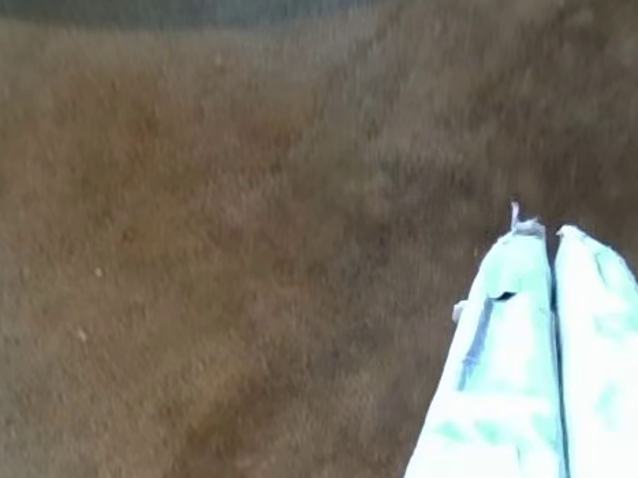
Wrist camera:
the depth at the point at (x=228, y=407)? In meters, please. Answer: Around 0.587 meters.
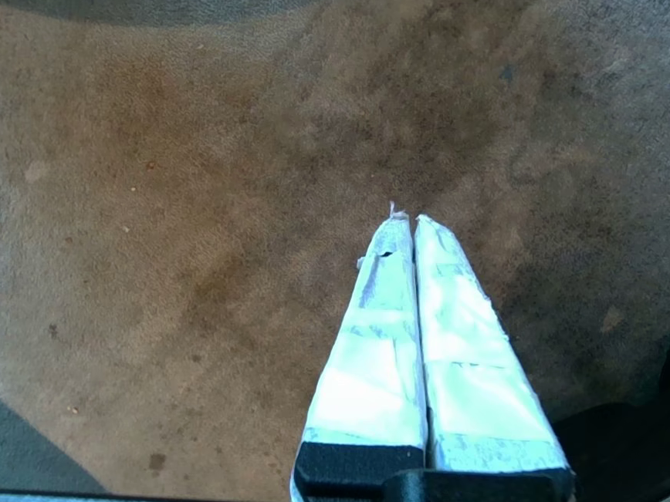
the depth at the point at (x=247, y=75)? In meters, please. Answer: Around 0.501 meters.
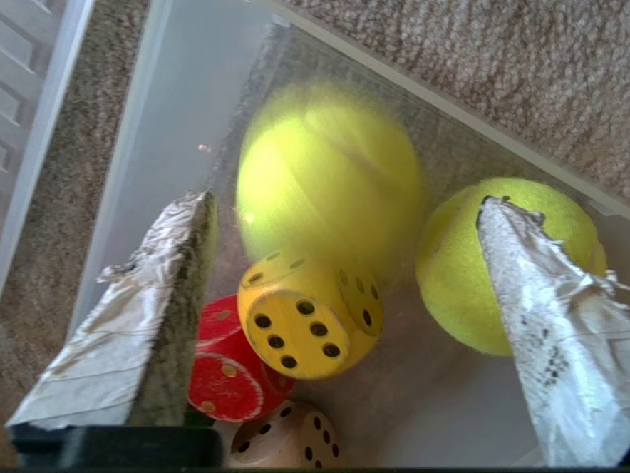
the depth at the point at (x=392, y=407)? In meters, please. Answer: Around 0.255 meters.
